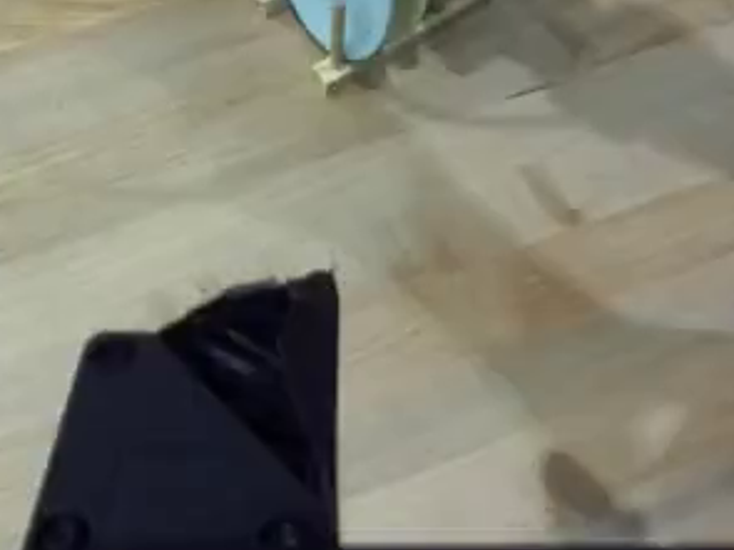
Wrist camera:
Find the rack. Give the pixel, then the depth in cm. -> (337,65), 51.7 cm
